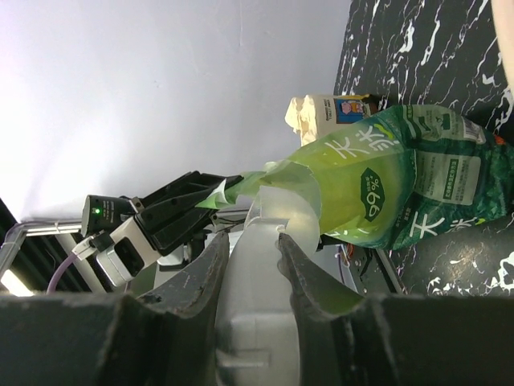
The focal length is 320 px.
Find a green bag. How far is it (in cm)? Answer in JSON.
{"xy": [405, 174], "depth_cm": 27.9}
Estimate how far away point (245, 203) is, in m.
1.02
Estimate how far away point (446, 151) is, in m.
0.29
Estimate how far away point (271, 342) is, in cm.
9.1
